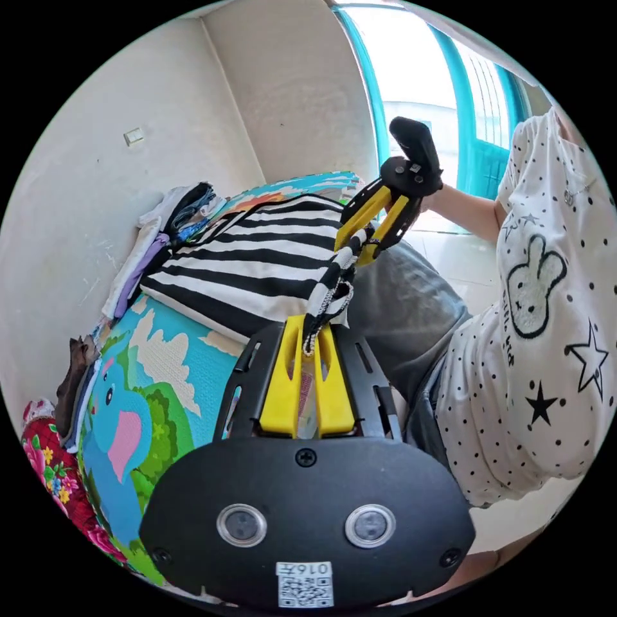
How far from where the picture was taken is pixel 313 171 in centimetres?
157.3

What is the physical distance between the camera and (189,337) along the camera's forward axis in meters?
0.32

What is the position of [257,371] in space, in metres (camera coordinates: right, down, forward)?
(-0.025, 0.027, 0.081)

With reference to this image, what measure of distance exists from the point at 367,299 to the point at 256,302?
1.074 feet

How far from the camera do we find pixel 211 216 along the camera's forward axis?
2.743ft

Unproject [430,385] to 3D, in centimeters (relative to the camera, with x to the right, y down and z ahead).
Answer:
(26.2, 15.4, 32.5)

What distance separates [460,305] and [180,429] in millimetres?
697

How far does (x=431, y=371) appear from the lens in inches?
14.74

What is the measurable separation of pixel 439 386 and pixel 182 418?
0.48 metres

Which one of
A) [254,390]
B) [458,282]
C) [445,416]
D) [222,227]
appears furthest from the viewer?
[458,282]

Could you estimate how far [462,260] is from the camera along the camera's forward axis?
4.085ft

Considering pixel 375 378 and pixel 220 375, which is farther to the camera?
pixel 220 375

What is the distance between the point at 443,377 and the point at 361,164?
196.3cm

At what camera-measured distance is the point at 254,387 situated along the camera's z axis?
2.88 inches

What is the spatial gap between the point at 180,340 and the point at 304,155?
203.8 cm

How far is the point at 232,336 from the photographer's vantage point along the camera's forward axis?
281 millimetres

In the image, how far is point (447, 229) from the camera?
4.996ft

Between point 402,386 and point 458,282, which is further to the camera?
point 458,282

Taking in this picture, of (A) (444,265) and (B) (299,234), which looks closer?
(B) (299,234)

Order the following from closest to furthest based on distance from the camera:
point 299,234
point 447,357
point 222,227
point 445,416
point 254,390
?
point 254,390 → point 445,416 → point 447,357 → point 299,234 → point 222,227

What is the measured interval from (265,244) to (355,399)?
16.29 inches

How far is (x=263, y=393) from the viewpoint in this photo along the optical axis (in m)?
0.07

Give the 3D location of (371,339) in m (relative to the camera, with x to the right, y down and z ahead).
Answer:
(0.178, 0.073, 0.507)
